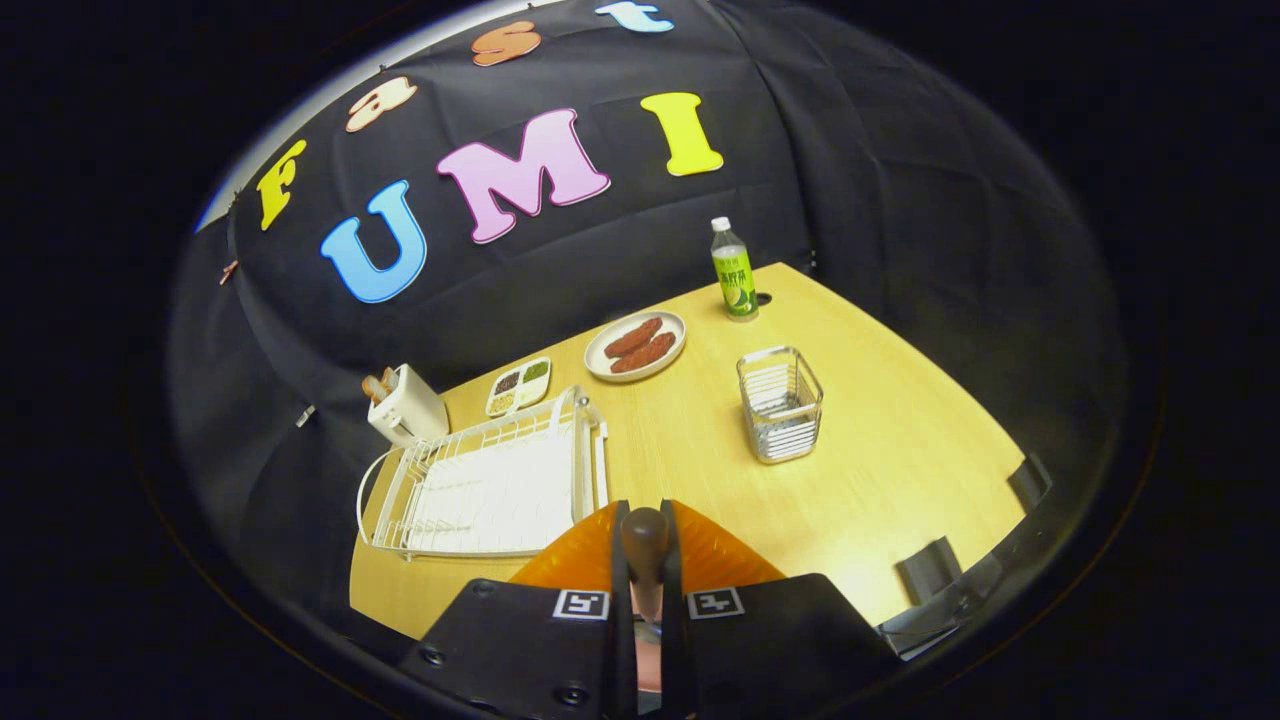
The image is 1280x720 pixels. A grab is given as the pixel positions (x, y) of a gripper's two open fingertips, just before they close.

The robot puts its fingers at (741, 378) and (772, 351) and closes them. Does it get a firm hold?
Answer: No

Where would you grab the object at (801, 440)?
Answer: [[745, 425], [825, 404]]

